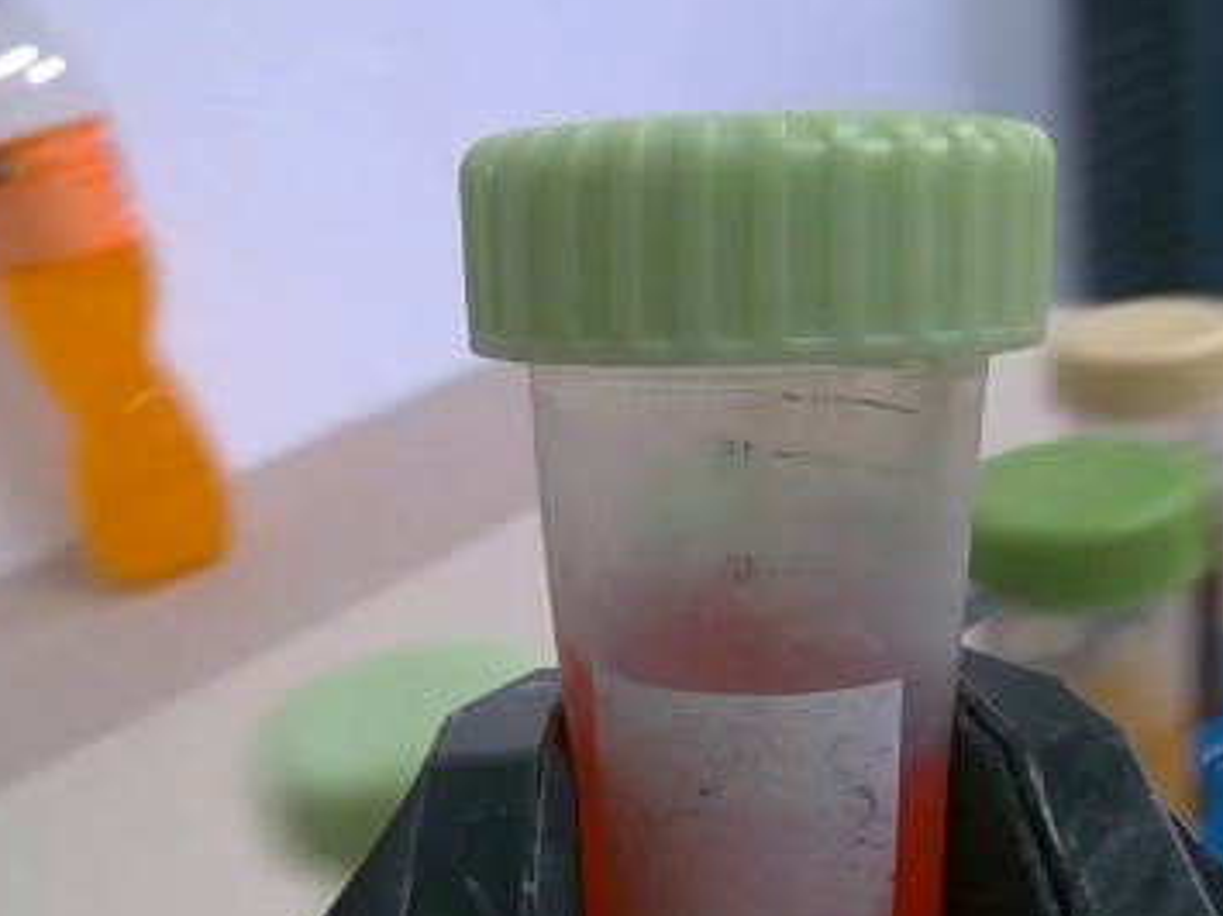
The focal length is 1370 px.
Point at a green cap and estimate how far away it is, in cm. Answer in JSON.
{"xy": [749, 235], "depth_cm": 6.5}
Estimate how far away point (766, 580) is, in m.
0.073
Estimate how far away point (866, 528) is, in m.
0.073
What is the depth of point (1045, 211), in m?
0.071
